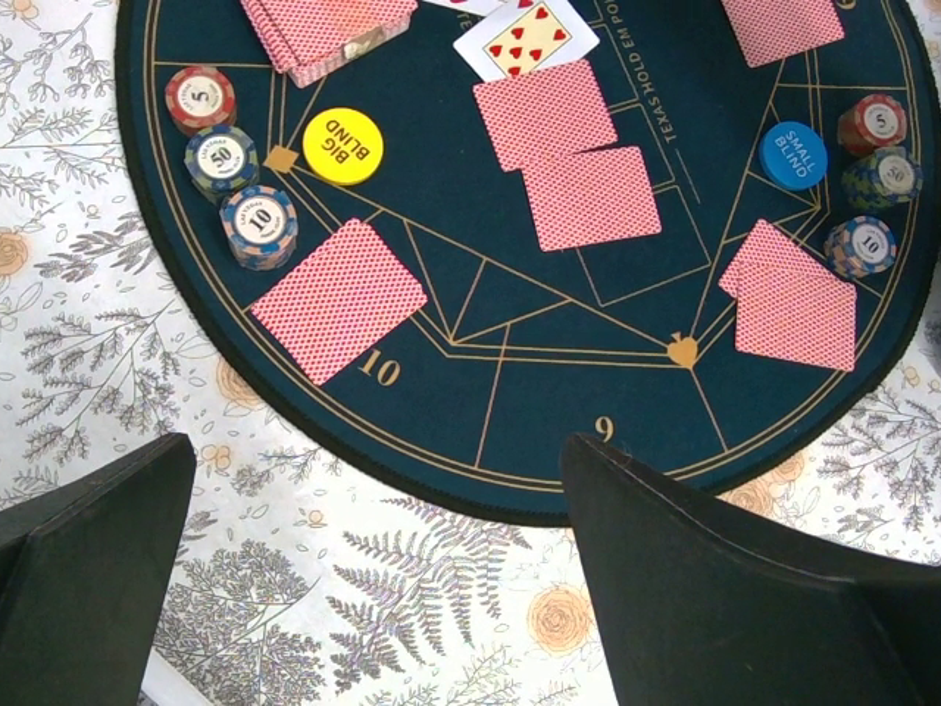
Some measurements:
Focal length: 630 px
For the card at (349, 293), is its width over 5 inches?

no

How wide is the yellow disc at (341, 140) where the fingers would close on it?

2.0 inches

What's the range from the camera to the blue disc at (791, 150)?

17.5 inches

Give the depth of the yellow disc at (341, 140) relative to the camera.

15.7 inches

